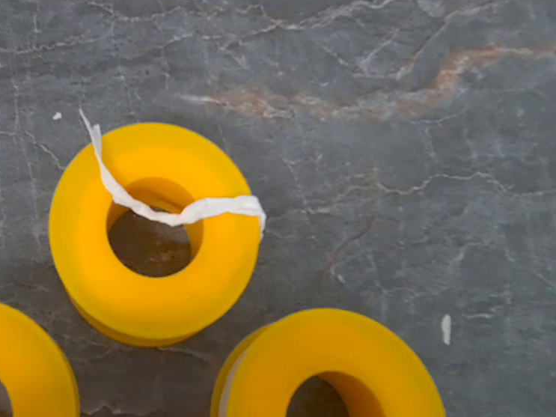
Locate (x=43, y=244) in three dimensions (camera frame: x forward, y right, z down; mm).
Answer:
(146, -74, 10)

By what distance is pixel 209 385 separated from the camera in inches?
5.93

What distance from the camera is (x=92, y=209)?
0.13 meters

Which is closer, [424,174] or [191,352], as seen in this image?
[191,352]

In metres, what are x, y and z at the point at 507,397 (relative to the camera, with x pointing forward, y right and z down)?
(0.180, 0.069, 0.057)

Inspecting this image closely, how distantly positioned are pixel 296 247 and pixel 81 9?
0.357 ft

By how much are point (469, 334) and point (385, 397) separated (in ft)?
0.17

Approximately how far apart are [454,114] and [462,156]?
0.61 inches

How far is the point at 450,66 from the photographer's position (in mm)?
212

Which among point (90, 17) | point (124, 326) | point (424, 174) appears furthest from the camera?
point (424, 174)

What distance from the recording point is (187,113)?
0.572 feet

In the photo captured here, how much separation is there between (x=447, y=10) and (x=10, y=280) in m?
0.18

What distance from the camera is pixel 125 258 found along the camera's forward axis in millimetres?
153

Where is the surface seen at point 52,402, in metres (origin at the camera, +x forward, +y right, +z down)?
(0.114, -0.056, 0.046)

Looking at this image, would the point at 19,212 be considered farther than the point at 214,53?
No

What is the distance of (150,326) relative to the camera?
126 mm

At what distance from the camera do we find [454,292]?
0.18 meters

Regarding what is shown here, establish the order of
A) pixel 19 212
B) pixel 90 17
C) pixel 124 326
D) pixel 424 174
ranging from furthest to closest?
1. pixel 424 174
2. pixel 90 17
3. pixel 19 212
4. pixel 124 326

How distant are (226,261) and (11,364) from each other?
0.06 meters

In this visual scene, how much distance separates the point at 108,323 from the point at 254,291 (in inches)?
2.14

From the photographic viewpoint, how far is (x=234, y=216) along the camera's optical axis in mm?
143

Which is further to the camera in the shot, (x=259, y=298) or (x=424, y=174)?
(x=424, y=174)

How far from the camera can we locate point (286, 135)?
0.18 meters
